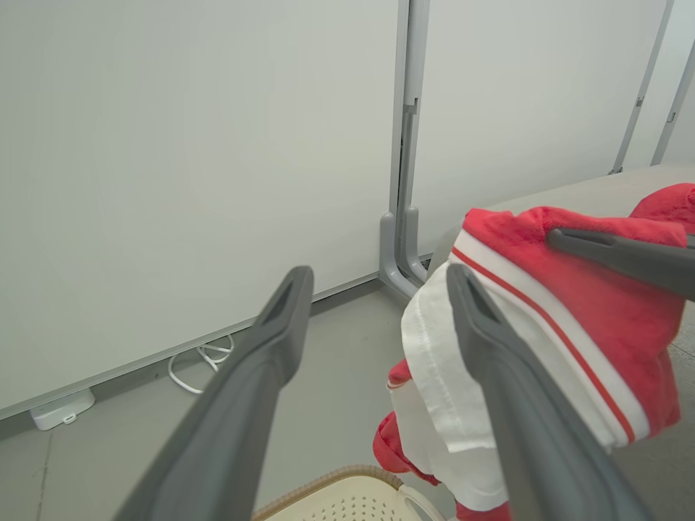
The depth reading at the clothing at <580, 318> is 153 millimeters.
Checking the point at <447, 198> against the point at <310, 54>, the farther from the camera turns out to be the point at <447, 198>.
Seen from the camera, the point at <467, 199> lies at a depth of 995 millimeters.
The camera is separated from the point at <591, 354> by 148 millimeters.
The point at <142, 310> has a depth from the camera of 675 millimeters.
